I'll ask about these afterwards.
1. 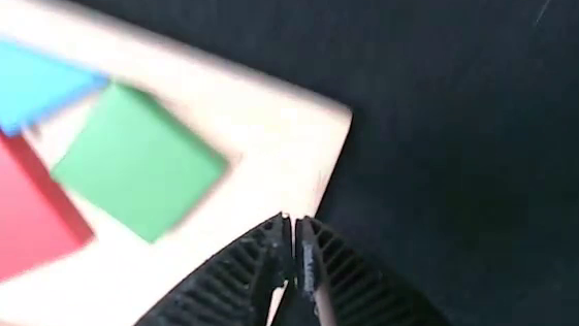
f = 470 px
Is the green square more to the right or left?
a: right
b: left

b

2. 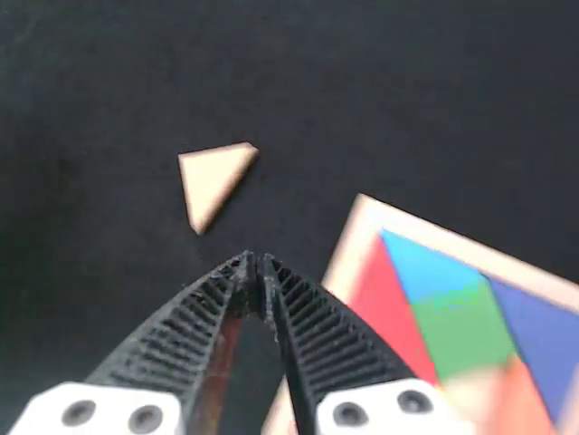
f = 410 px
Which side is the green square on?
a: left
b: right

b

